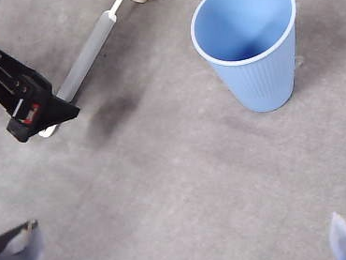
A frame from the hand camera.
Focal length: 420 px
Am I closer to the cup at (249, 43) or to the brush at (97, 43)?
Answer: cup
